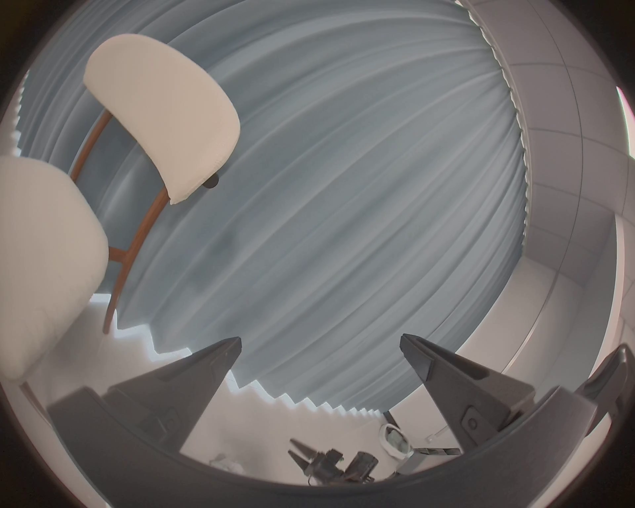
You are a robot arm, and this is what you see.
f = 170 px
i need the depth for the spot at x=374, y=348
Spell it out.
Eight hundred twenty-four millimetres.

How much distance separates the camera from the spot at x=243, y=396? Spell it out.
Six hundred fifty-nine millimetres.

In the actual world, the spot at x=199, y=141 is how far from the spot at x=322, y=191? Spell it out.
Three hundred forty-five millimetres.

